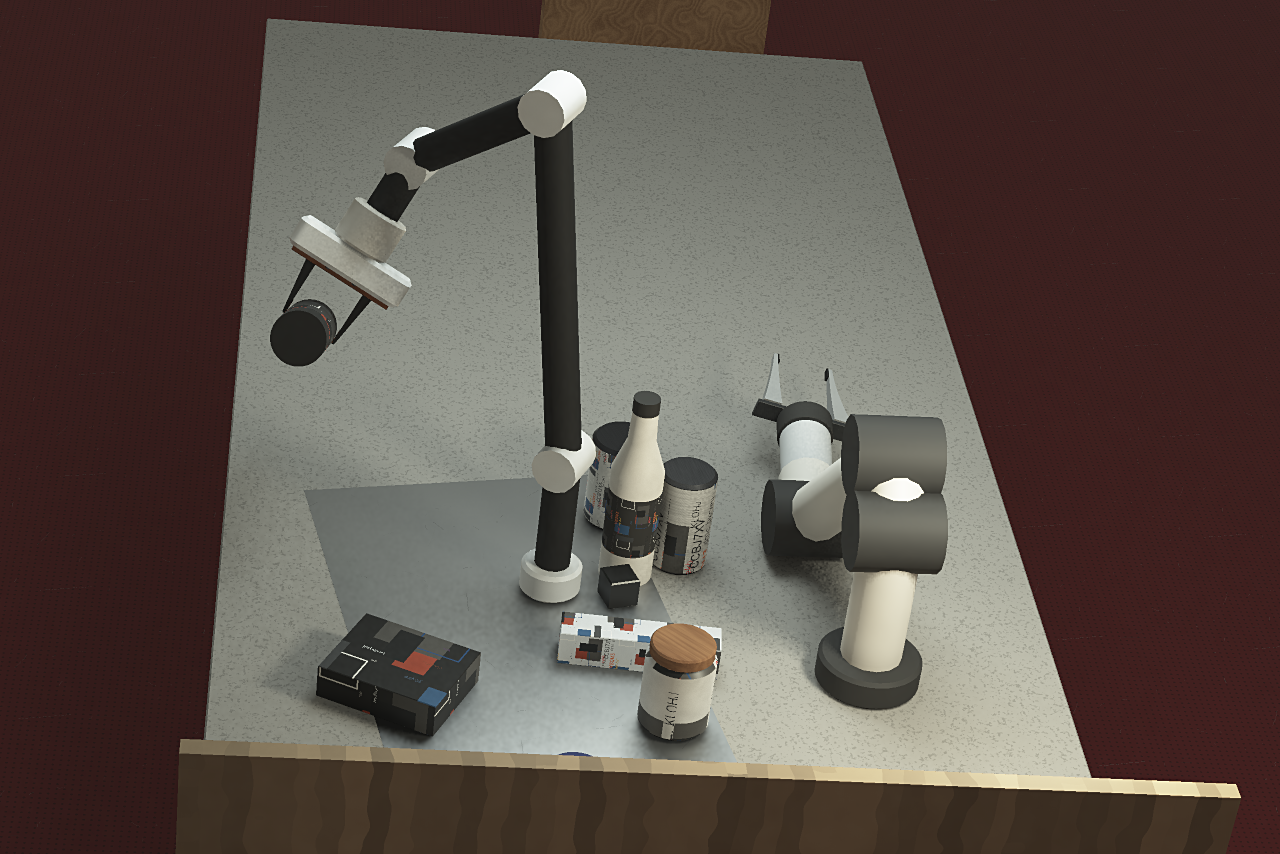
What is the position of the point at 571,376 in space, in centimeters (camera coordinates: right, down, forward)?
(-7.3, -5.4, 308.3)

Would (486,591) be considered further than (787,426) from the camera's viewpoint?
No

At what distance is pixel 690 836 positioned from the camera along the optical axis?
2592 millimetres

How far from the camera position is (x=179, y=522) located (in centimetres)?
467.9

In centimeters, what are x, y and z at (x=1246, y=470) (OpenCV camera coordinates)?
(108.2, 7.8, 518.9)

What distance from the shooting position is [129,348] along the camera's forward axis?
5.12 m

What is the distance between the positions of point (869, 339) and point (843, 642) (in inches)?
29.90

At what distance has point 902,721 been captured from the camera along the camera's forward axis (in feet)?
10.17

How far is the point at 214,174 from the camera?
18.729ft

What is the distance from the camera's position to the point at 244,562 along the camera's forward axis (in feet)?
10.55

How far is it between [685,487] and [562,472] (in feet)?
0.55

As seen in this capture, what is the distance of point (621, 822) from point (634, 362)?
118.4 centimetres

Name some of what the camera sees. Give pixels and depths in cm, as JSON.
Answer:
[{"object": "box", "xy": [398, 674], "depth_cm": 300.7}]

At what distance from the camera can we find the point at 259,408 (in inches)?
137.34

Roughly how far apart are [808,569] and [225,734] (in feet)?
2.40

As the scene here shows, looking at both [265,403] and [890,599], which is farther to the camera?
[265,403]

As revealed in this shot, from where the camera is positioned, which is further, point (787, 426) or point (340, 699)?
point (787, 426)

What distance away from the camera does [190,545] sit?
4628 mm
